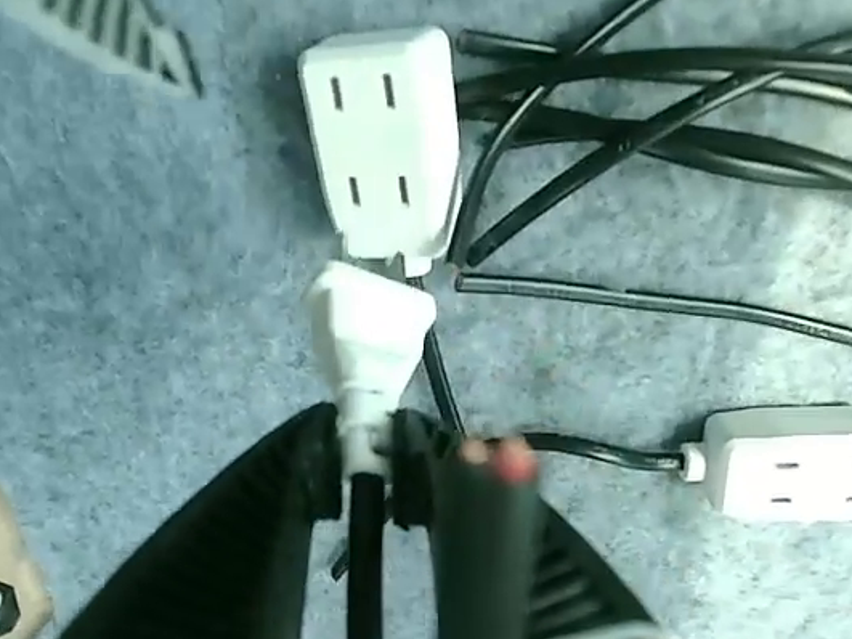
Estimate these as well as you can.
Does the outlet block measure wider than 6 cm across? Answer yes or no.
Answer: no
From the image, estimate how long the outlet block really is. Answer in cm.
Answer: 5.0
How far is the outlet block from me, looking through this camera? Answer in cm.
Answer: 15.5
